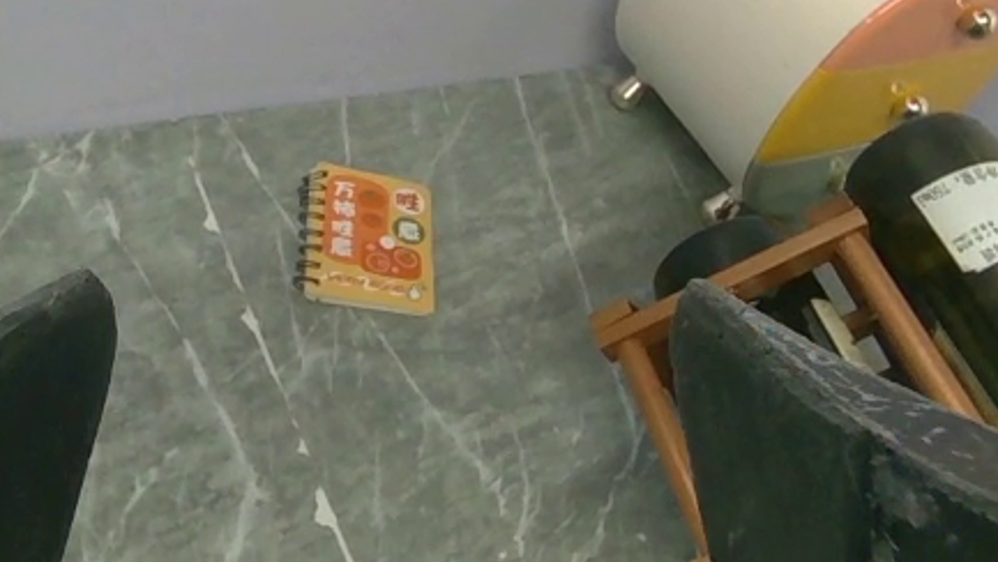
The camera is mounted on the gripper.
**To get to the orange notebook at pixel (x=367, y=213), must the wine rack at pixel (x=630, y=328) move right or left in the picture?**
Left

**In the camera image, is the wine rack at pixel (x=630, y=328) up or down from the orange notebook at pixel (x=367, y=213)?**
Down

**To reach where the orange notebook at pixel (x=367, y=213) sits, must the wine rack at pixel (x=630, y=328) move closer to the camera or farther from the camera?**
Farther

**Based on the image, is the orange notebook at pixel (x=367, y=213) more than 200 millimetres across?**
No

